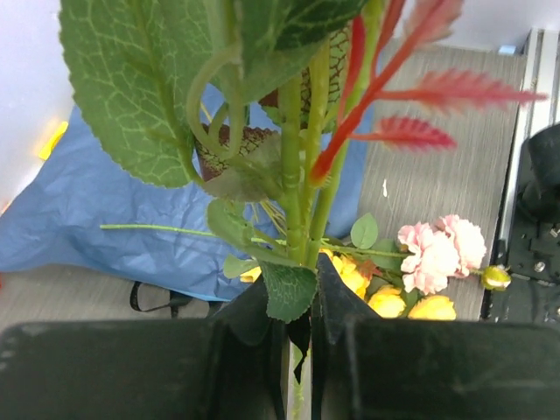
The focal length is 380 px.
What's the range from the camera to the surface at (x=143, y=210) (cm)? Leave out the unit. 58.0
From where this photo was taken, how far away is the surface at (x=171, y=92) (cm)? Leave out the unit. 8.0
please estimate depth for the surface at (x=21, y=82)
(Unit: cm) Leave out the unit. 62.9
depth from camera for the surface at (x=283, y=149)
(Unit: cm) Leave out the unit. 8.4
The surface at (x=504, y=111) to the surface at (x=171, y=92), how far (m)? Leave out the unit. 0.593
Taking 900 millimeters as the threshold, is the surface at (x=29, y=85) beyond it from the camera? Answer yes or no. No.
